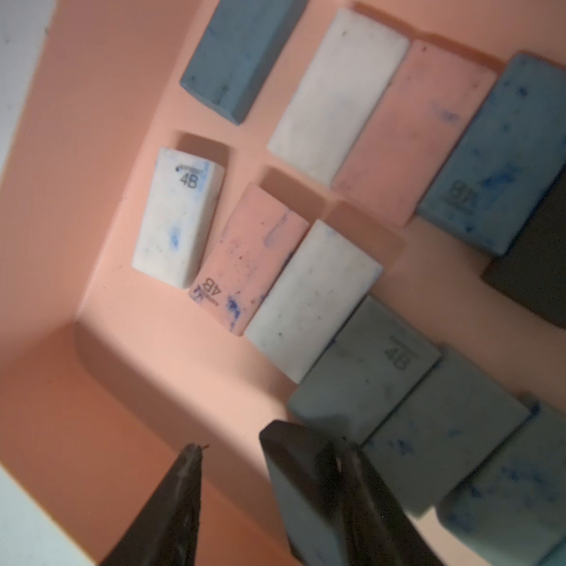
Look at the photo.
[request] If air were blown at the storage box at pixel [26, 382] from the photo's middle outward, which way would the storage box at pixel [26, 382] be pushed, right or left?
[reply] left
[request] Suppose the image is mirrored so that its top and bottom trade places. Is the storage box at pixel [26, 382] then on the left or right side?
[reply] left
